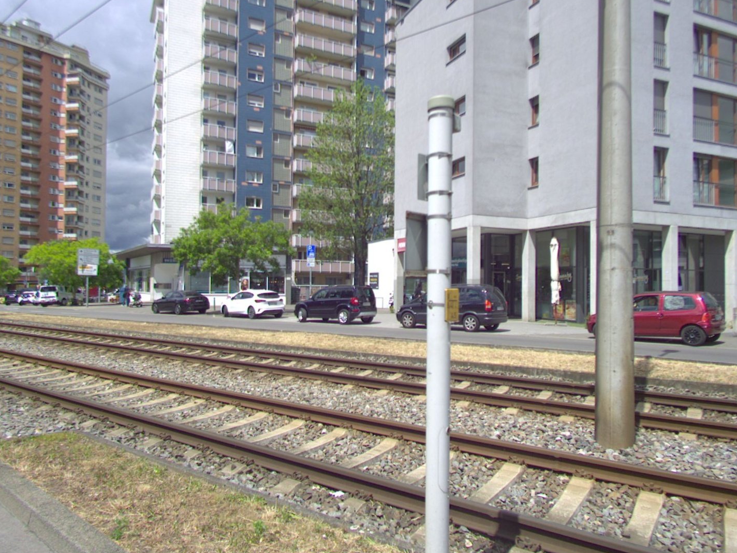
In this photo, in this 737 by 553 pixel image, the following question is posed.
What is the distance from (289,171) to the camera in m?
58.1

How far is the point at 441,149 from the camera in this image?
7.59 feet

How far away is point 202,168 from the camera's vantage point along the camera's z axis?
178 ft

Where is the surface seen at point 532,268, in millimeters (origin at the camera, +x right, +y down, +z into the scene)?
(7634, -351, 24451)

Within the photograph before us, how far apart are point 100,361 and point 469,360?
812 centimetres

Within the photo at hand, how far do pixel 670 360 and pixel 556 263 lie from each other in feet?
40.8

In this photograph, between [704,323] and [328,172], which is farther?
[328,172]

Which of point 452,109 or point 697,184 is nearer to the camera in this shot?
point 452,109

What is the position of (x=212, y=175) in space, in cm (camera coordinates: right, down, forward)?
(-1707, -1073, 5542)

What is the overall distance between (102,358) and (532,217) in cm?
1891

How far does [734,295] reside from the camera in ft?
78.7

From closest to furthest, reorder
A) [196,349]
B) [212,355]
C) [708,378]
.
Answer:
[708,378] < [212,355] < [196,349]

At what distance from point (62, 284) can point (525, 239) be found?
40.4 m

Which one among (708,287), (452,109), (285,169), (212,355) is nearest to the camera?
(452,109)

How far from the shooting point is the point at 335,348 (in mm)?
12536

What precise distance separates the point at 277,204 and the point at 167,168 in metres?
12.0

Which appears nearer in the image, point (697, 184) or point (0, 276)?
point (697, 184)

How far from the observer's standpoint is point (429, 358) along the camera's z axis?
1097cm

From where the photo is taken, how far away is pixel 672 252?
22.4 m

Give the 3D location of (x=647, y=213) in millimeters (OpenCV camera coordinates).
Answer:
(11446, -2517, 21779)

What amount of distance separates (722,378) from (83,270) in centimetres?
4465

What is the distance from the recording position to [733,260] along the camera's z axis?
24048 millimetres

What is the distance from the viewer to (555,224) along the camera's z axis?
2283cm
